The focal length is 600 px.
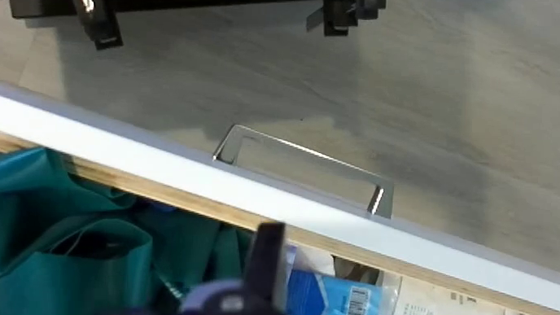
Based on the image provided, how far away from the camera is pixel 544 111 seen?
1366mm

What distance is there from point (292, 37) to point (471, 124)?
0.45m

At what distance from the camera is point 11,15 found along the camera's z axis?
108.4 centimetres

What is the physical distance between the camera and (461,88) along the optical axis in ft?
4.32

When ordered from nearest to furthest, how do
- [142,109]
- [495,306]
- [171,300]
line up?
[171,300] < [495,306] < [142,109]

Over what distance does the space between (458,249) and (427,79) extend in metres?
0.94

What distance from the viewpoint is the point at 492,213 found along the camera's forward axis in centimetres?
136.6

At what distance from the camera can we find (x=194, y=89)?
1.21 metres

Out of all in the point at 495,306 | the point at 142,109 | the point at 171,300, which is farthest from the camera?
the point at 142,109

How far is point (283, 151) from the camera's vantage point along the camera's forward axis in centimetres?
46.2

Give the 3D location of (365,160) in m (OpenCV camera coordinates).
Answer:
(0.187, 0.007, 1.293)

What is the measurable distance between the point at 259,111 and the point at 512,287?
33.76 inches

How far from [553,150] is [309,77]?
0.62m

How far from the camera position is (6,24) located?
1.14m

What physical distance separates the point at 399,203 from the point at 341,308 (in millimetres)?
878

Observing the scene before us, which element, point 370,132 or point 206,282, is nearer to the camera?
point 206,282

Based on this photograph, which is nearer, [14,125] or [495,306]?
[14,125]

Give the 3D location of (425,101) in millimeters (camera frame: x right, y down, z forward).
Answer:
(323, -125, 1305)

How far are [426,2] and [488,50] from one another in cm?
18.6

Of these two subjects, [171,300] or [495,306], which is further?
[495,306]

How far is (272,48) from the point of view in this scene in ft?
4.03

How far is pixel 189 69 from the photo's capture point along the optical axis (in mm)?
1201

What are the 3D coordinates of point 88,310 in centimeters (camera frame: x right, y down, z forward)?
(-12.5, 10.1, 40.1)
